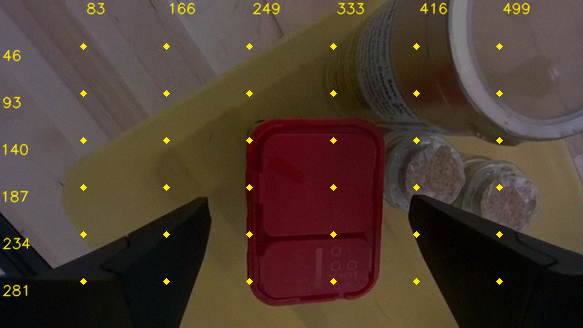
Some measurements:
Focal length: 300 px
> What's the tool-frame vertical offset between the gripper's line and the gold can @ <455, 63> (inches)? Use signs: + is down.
-2.1
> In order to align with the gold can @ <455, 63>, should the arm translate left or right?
right
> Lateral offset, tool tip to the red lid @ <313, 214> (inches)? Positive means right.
-0.1
